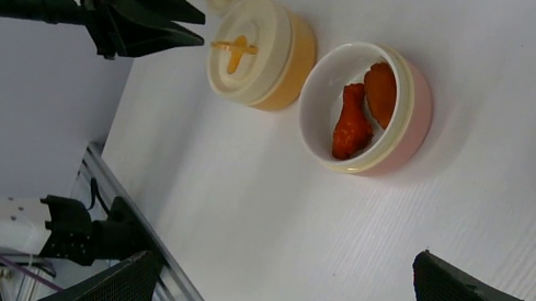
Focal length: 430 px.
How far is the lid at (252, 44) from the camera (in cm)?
44.6
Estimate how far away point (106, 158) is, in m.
0.836
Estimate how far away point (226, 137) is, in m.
0.574
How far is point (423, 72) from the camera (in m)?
0.383
